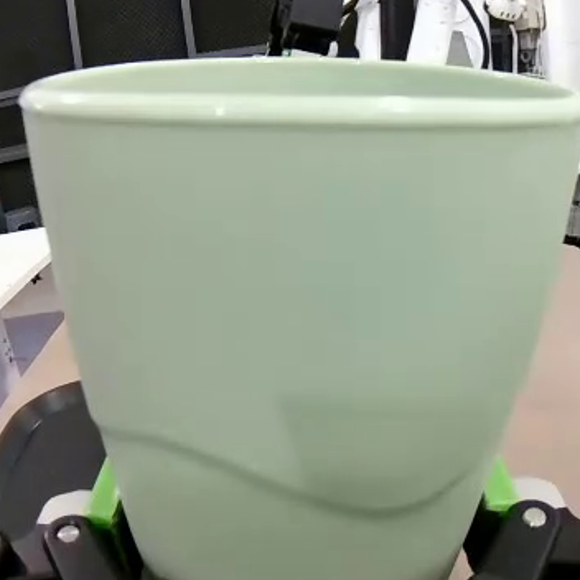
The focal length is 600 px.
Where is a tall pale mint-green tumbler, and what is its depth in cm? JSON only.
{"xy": [307, 251], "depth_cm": 5.9}
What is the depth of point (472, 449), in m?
0.081
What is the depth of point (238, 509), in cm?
7.7
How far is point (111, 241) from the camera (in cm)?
6.3
